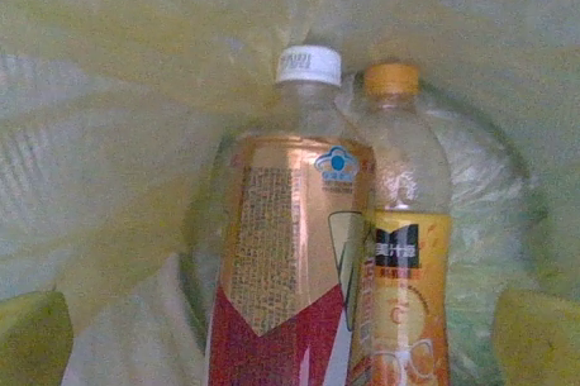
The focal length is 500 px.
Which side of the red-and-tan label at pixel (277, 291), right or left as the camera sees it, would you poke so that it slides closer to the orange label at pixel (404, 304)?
left
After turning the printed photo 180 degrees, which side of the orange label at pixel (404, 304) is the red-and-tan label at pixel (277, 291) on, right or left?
right
